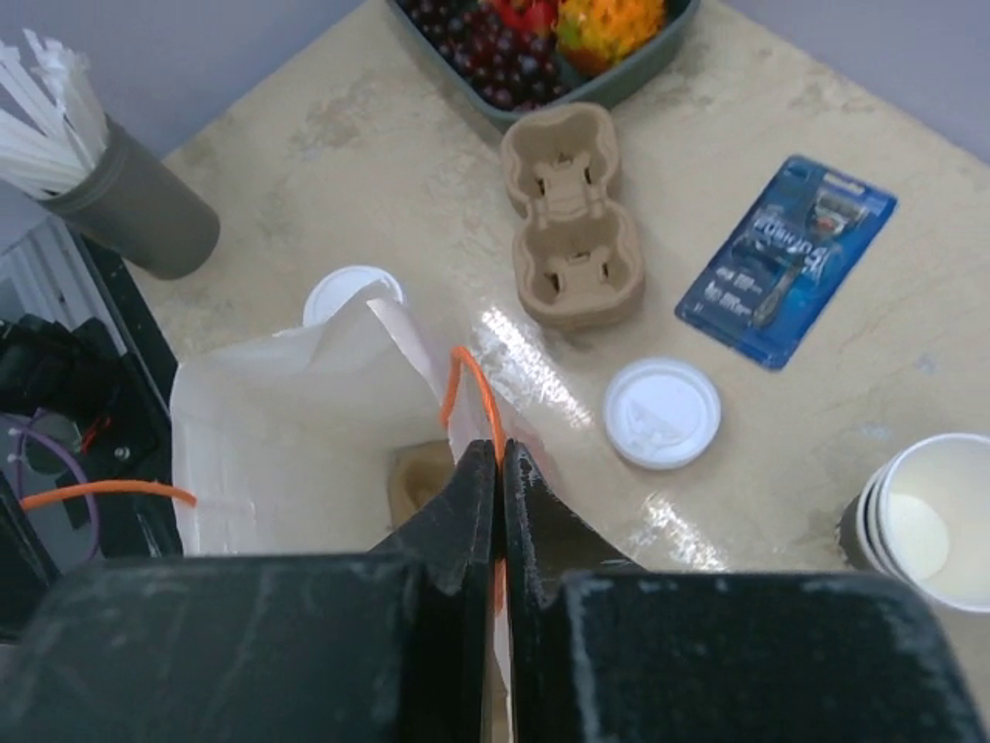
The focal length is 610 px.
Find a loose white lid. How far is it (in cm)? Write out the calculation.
Location: (662, 414)
Edges: (604, 414), (721, 414)
Size in the image = 721 - 604 = 117 px
Actual size: about 9.3 cm
Depth = focal length * actual size / size in the image = 610 * 9.3 / 117 = 48.5 cm
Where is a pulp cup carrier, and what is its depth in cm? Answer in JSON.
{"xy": [570, 225], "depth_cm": 52.4}
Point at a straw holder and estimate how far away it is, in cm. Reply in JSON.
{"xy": [132, 194], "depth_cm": 59.8}
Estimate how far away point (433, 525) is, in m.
0.09
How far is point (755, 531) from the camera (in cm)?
46.8
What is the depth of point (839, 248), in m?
0.52
